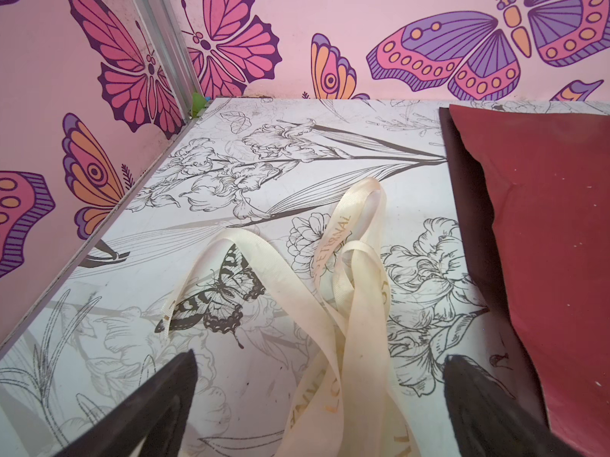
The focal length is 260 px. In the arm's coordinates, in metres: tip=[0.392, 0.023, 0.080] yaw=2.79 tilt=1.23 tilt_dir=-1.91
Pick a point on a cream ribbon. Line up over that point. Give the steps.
Cream ribbon: at (345, 419)
Going straight down, the gripper lands at: (321, 408)
Error right in the image ≈ 0.012 m
Error up in the image ≈ -0.005 m
Image right, in the arm's axes = (cos(yaw), sin(yaw)) = (cos(2.79), sin(2.79)) = (-0.939, 0.344)
Image up, in the arm's axes = (-sin(yaw), cos(yaw)) = (-0.344, -0.939)
Move = error right × image right + error up × image up = 0.012 × (-0.939, 0.344) + (-0.005) × (-0.344, -0.939) = (-0.010, 0.009) m
Goal = tip + move = (0.392, 0.023) + (-0.010, 0.009) = (0.382, 0.032) m
Distance to move = √((-0.010)² + 0.009²) = 0.013 m
Lined up already (within 0.02 m)? 0.013 < 0.02, so yes
